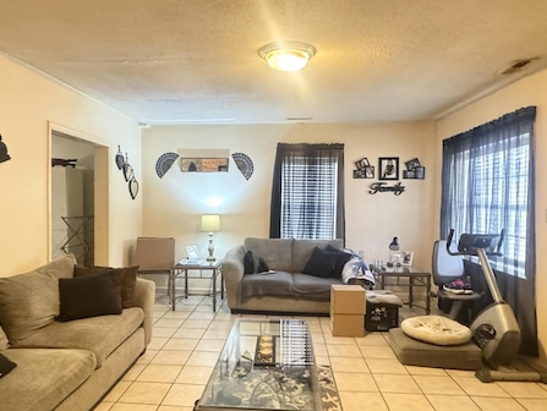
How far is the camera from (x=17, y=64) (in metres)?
2.96

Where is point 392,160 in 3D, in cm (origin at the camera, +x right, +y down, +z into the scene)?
(165, -62, 552)

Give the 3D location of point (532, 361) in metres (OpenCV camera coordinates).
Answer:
(2.16, 1.31, 3.33)

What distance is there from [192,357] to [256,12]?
273 centimetres

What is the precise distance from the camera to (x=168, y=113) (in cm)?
486

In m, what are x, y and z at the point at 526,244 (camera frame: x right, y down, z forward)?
(2.13, 0.33, 3.38)

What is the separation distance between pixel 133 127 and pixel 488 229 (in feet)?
14.8

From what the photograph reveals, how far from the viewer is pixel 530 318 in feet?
11.0

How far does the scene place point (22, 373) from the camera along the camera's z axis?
1955 millimetres

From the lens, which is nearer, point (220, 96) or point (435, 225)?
point (220, 96)

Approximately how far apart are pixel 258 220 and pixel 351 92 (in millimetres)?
2363

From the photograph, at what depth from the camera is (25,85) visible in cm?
306

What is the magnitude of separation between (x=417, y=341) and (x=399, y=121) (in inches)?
125

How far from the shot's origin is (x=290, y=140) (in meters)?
5.60

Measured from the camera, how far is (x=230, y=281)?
4497 millimetres

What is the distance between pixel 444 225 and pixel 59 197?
492cm

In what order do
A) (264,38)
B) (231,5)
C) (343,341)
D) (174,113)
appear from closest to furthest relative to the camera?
(231,5), (264,38), (343,341), (174,113)

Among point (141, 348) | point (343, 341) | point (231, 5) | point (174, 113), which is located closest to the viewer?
point (231, 5)

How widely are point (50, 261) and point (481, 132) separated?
14.4 ft

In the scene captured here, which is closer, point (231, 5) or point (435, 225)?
point (231, 5)

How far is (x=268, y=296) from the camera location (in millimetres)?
4576

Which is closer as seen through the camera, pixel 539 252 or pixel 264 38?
pixel 264 38

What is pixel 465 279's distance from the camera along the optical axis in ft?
14.1
